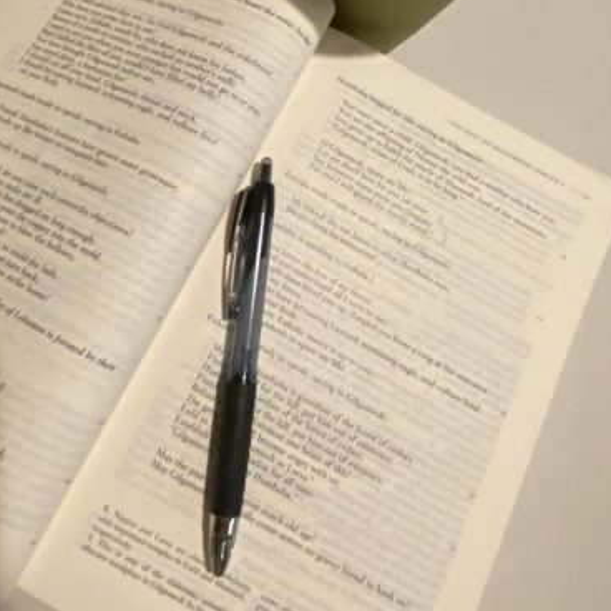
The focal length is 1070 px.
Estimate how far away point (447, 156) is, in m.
0.41
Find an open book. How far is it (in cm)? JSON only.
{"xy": [108, 334], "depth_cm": 33.8}
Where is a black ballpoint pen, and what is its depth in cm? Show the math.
Position in the image: (236, 364)
Opposite edges: (216, 573), (259, 161)
Apparent size = √((259 − 216)² + (573 − 161)²) = 414 px
Real size ≈ 13.8 cm
Depth = focal length × real size / apparent size = 1070 × 13.8 / 414 = 35.7 cm
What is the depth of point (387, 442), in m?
0.36
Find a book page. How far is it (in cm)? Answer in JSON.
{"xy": [346, 420], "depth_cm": 35.8}
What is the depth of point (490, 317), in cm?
38.4
